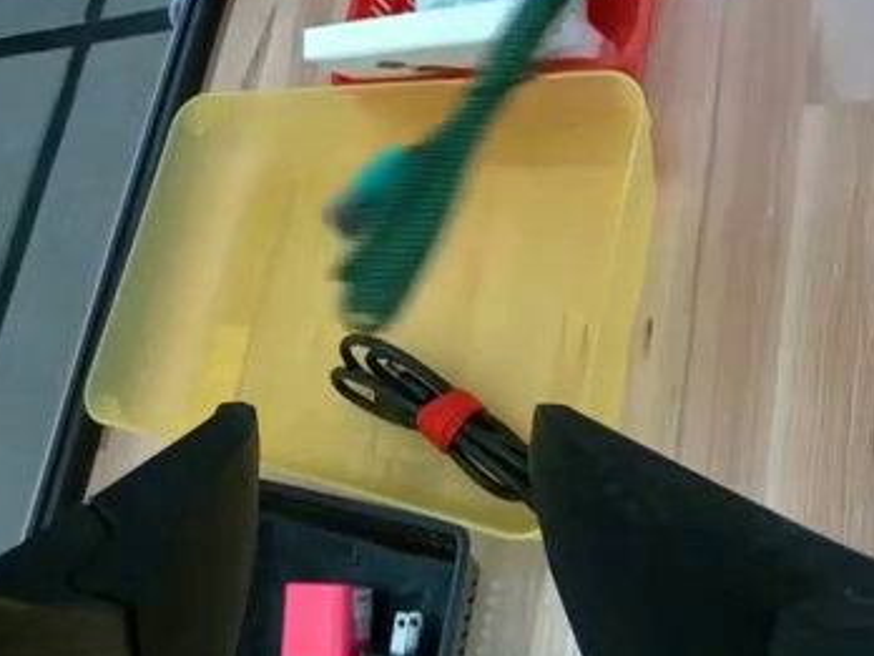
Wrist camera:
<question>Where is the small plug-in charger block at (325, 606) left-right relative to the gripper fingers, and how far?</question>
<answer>1.2 cm to the left to line up with the small plug-in charger block at (325, 606).</answer>
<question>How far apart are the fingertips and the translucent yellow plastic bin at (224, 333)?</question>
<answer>My estimate: 36.9 cm.</answer>
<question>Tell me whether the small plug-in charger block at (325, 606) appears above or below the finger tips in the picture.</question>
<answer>In the picture, the small plug-in charger block at (325, 606) is below the finger tips.</answer>
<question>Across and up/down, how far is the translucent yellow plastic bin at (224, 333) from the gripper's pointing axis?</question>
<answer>The alignment correction needed for the translucent yellow plastic bin at (224, 333) in the gripper's own frame is 7.1 cm to the left and 12.2 cm down.</answer>
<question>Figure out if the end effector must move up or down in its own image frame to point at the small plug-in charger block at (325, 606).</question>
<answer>Down, in the image.</answer>
